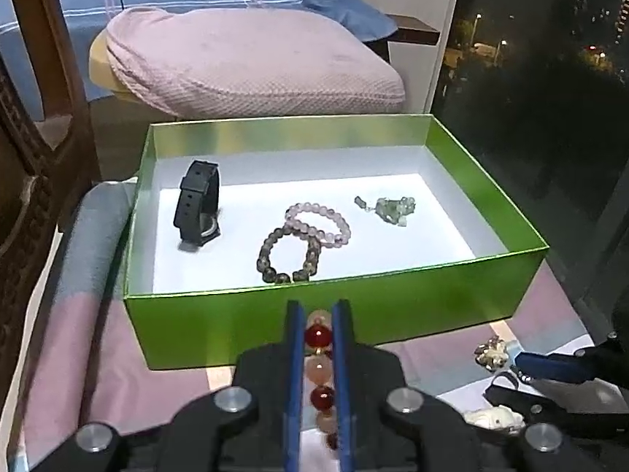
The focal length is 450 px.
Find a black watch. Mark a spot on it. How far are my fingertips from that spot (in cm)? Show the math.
Where the fingertips would meet: at (313, 315), depth ≈ 13.1 cm
Black watch: at (195, 218), depth ≈ 33.7 cm
Forward = object depth - fingertip depth = 33.7 - 13.1 = 20.6 cm
Right of the fingertips ≈ -9.2 cm
Down from the fingertips ≈ -2.0 cm
Straight-line distance = √(forward² + right² + down²) = √(20.6² + (-9.2)² + (-2.0)²) = 22.6 cm
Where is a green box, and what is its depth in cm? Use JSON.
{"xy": [182, 330], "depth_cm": 24.2}
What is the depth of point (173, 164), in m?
0.402
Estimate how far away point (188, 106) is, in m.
0.466
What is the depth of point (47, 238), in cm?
25.5
